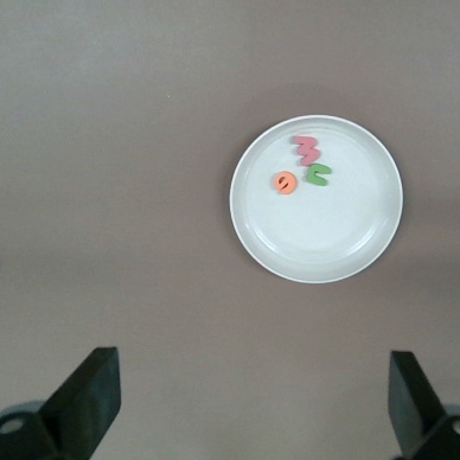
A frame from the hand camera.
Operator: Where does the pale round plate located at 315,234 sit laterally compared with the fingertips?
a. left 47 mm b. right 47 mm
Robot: b
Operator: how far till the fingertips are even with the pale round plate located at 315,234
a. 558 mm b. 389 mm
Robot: b
